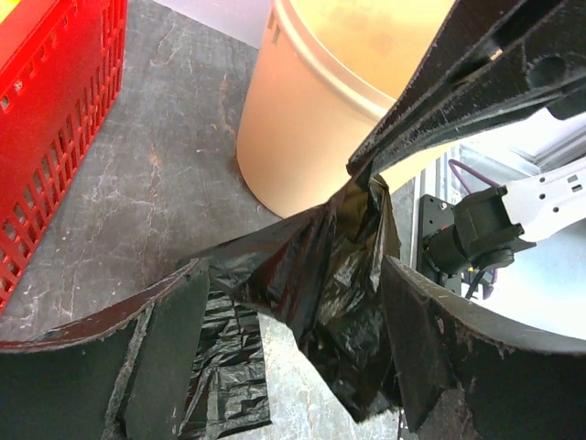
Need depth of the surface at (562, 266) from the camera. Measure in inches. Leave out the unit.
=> 24.5
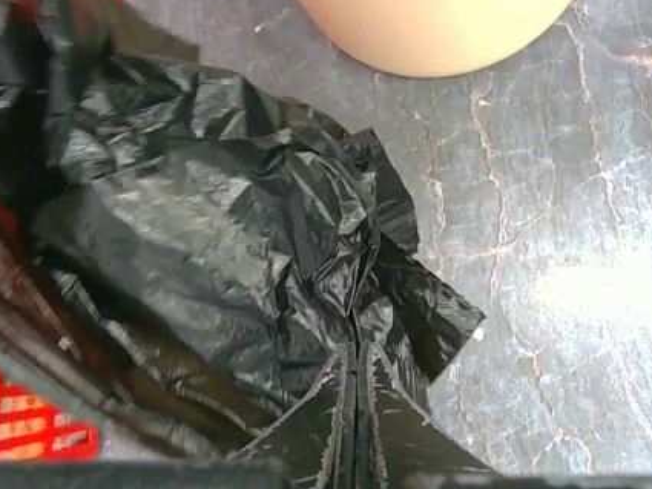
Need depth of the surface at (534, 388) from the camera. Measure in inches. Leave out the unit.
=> 14.1
